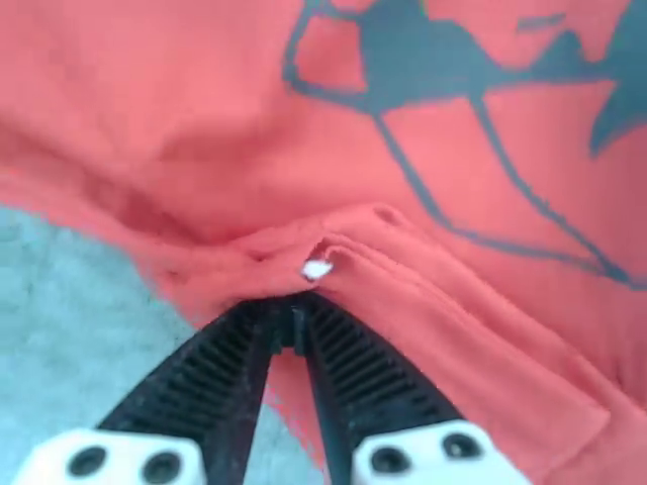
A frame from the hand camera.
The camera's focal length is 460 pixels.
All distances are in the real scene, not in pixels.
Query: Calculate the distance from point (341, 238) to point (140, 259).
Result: Straight line: 5.5 centimeters.
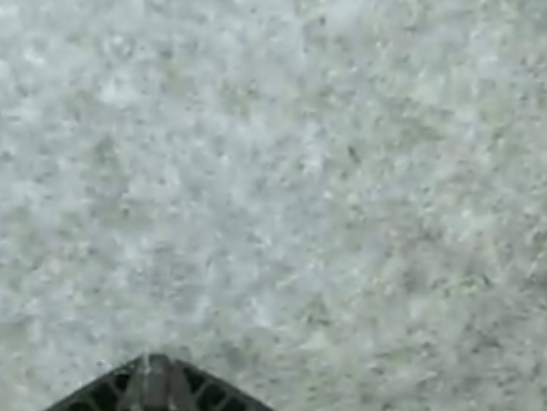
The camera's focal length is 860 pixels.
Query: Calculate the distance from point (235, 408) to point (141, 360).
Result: Straight line: 1.8 centimeters.
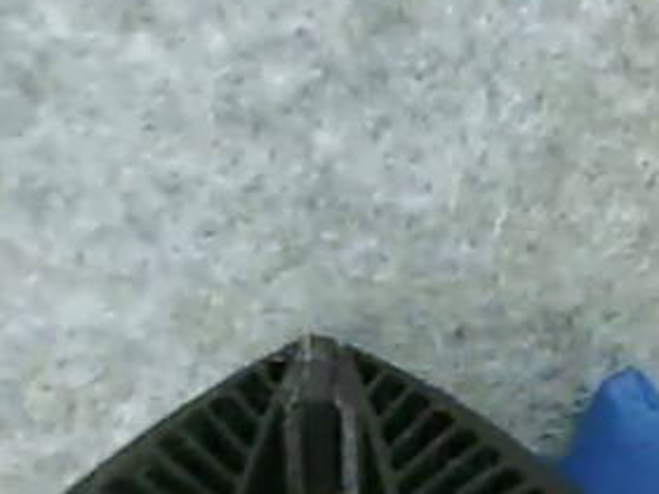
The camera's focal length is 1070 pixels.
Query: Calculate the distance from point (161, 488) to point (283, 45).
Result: Straight line: 4.7 centimeters.
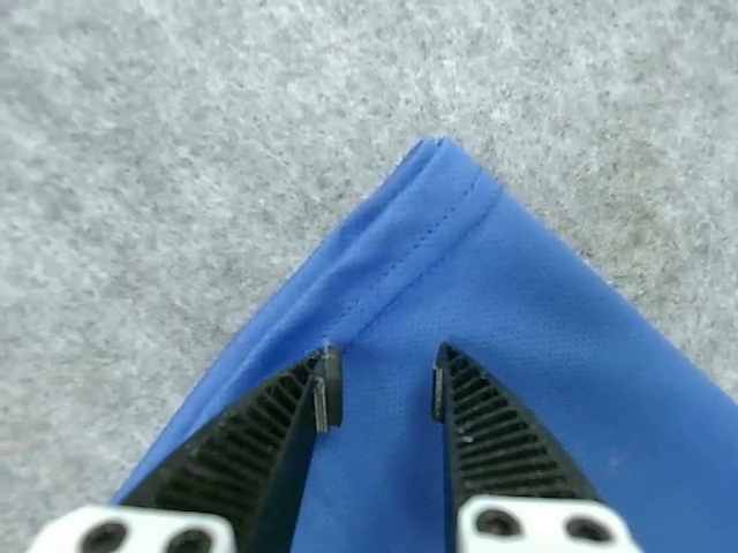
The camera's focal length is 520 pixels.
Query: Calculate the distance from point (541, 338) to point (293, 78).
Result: Straight line: 9.1 centimeters.
